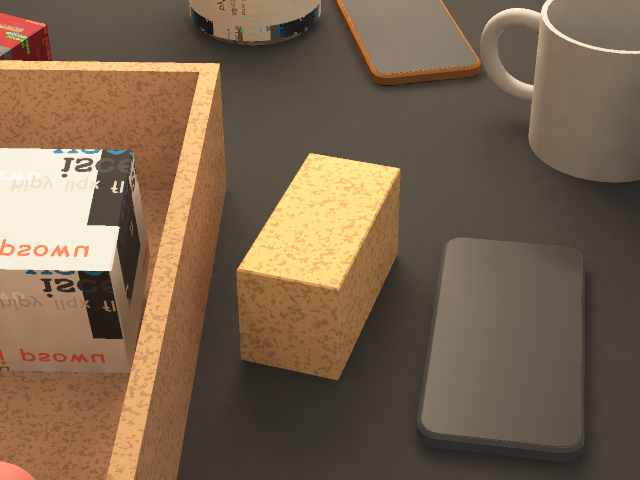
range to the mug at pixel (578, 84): 0.691 m
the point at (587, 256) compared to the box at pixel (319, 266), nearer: the box at pixel (319, 266)
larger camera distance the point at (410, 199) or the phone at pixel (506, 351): the point at (410, 199)
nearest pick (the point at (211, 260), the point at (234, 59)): the point at (211, 260)
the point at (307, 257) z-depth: 0.576 m
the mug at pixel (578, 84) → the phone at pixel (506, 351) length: 0.173 m
